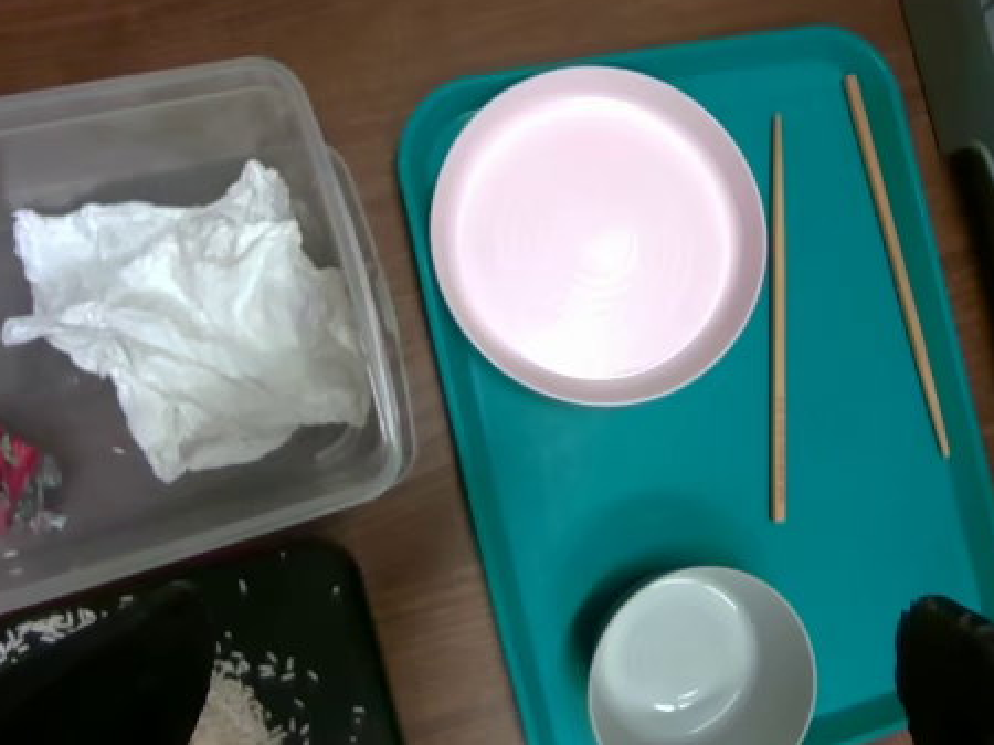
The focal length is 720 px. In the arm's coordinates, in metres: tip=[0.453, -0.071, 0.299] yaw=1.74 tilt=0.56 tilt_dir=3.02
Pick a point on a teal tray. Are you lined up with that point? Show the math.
Teal tray: pixel (617, 491)
Where the gripper would land: (456, 473)
Gap right in the picture ≈ 0.091 m
Gap up in the picture ≈ -0.010 m
Picture right, in the arm's axes = (cos(yaw), sin(yaw)) = (cos(1.74), sin(1.74)) = (-0.168, 0.986)
Picture up, in the arm's axes = (-sin(yaw), cos(yaw)) = (-0.986, -0.168)
Move = gap right × picture right + gap up × picture up = 0.091 × (-0.168, 0.986) + (-0.010) × (-0.986, -0.168) = (-0.005, 0.091) m
New position = tip + move = (0.453, -0.071) + (-0.005, 0.091) = (0.448, 0.020) m
Length of the move = √((-0.005)² + 0.091²) = 0.091 m
Lined up (within 0.02 m)? 0.091 ≥ 0.02, so no
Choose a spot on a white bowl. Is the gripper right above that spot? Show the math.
White bowl: pixel (701, 697)
Where the gripper would land: (456, 473)
Gap right in the picture ≈ 0.139 m
Gap up in the picture ≈ -0.125 m
Picture right, in the arm's axes = (cos(yaw), sin(yaw)) = (cos(1.74), sin(1.74)) = (-0.168, 0.986)
Picture up, in the arm's axes = (-sin(yaw), cos(yaw)) = (-0.986, -0.168)
Move = gap right × picture right + gap up × picture up = 0.139 × (-0.168, 0.986) + (-0.125) × (-0.986, -0.168) = (0.100, 0.158) m
New position = tip + move = (0.453, -0.071) + (0.100, 0.158) = (0.553, 0.087) m
Length of the move = √(0.100² + 0.158²) = 0.187 m
Lined up (within 0.02 m)? 0.187 ≥ 0.02, so no
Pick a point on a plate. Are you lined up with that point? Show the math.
Plate: pixel (597, 222)
Where the gripper would land: (456, 473)
Gap right in the picture ≈ 0.077 m
Gap up in the picture ≈ 0.142 m
Picture right, in the arm's axes = (cos(yaw), sin(yaw)) = (cos(1.74), sin(1.74)) = (-0.168, 0.986)
Picture up, in the arm's axes = (-sin(yaw), cos(yaw)) = (-0.986, -0.168)
Move = gap right × picture right + gap up × picture up = 0.077 × (-0.168, 0.986) + 0.142 × (-0.986, -0.168) = (-0.153, 0.052) m
New position = tip + move = (0.453, -0.071) + (-0.153, 0.052) = (0.300, -0.019) m
Length of the move = √((-0.153)² + 0.052²) = 0.162 m
Lined up (within 0.02 m)? 0.162 ≥ 0.02, so no
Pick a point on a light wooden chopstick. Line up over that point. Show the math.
Light wooden chopstick: pixel (853, 82)
Where the gripper would land: (456, 473)
Gap right in the picture ≈ 0.239 m
Gap up in the picture ≈ 0.239 m
Picture right, in the arm's axes = (cos(yaw), sin(yaw)) = (cos(1.74), sin(1.74)) = (-0.168, 0.986)
Picture up, in the arm's axes = (-sin(yaw), cos(yaw)) = (-0.986, -0.168)
Move = gap right × picture right + gap up × picture up = 0.239 × (-0.168, 0.986) + 0.239 × (-0.986, -0.168) = (-0.276, 0.196) m
New position = tip + move = (0.453, -0.071) + (-0.276, 0.196) = (0.177, 0.125) m
Length of the move = √((-0.276)² + 0.196²) = 0.339 m
Lined up before the move (within 0.02 m)? 0.339 ≥ 0.02, so no
